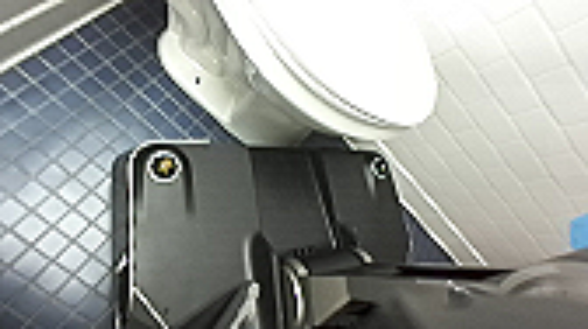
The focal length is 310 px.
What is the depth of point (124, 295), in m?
0.510
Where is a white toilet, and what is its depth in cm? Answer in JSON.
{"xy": [295, 68], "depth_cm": 53.8}
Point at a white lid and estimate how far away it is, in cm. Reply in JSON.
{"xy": [351, 40], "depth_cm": 59.2}
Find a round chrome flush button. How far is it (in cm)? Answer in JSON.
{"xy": [162, 169], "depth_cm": 53.4}
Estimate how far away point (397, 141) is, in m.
1.082
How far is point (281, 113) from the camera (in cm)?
79.4
